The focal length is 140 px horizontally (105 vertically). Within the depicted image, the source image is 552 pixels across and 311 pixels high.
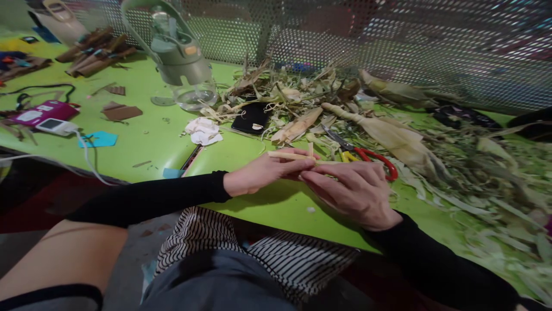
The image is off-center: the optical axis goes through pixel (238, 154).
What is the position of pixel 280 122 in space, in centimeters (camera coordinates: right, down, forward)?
(10.6, -10.7, 34.5)

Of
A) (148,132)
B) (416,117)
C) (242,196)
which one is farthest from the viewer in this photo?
(416,117)

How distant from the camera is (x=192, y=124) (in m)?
0.31

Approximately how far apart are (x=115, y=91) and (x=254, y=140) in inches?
17.67

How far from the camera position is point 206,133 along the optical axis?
31.2 centimetres

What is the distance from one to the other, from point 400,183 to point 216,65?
0.66 meters

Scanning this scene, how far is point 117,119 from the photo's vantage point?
338 millimetres

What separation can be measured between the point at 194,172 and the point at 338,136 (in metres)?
0.35

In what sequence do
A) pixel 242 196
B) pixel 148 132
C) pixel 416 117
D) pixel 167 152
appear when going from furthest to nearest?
pixel 416 117
pixel 148 132
pixel 167 152
pixel 242 196

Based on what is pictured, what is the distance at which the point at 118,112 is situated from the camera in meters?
0.34

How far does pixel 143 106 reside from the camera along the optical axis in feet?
1.20

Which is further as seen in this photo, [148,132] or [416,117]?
[416,117]

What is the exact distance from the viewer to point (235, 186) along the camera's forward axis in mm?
183

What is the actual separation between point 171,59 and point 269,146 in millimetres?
279

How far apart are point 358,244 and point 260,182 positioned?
217mm

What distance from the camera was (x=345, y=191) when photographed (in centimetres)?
15.7

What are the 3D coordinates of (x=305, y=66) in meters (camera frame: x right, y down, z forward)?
(0.213, -0.370, 0.437)

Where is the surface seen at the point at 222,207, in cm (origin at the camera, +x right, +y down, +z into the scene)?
(-2.7, 11.9, 23.3)

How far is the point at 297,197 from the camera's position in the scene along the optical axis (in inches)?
9.90

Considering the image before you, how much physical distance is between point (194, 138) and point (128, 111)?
21.1 centimetres

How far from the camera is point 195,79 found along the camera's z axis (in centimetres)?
28.0

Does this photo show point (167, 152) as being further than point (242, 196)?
Yes

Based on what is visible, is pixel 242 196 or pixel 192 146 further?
pixel 192 146
